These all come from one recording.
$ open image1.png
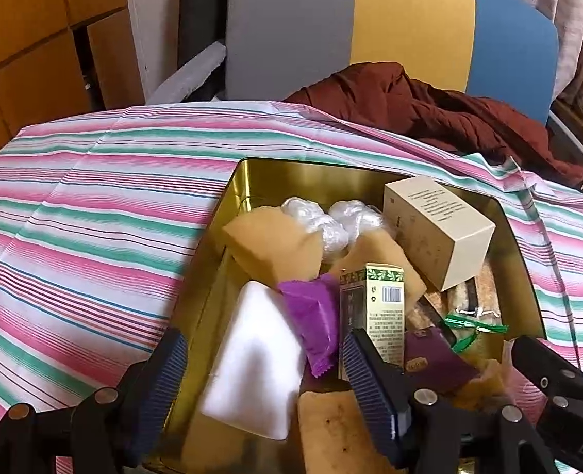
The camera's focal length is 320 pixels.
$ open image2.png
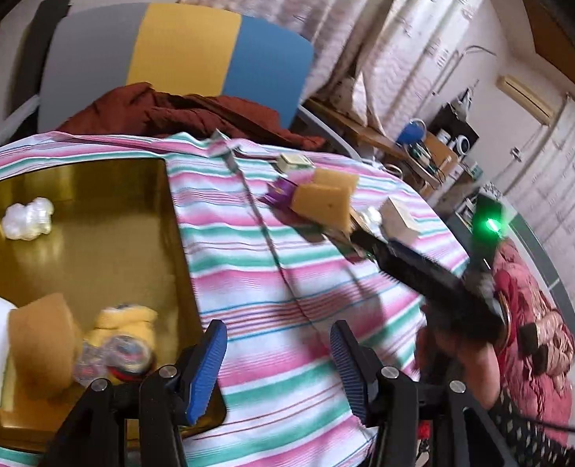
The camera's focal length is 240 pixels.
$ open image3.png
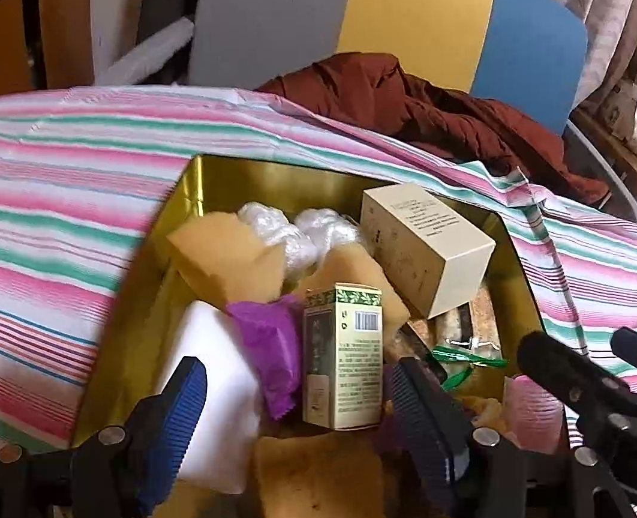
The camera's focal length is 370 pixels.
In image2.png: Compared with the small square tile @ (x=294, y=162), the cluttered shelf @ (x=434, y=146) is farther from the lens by 1.484 m.
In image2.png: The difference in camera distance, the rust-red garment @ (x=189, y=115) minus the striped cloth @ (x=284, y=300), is 0.232 m.
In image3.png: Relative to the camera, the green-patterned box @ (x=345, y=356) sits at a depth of 0.169 m.
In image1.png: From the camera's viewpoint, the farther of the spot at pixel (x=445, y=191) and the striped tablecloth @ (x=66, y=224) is the striped tablecloth @ (x=66, y=224).
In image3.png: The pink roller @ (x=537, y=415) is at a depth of 0.173 m.
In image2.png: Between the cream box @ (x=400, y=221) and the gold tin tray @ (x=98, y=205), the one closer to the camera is the gold tin tray.
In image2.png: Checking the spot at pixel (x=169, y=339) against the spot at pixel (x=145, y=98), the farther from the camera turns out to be the spot at pixel (x=145, y=98).
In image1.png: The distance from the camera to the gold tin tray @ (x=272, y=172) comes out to 0.311 m.
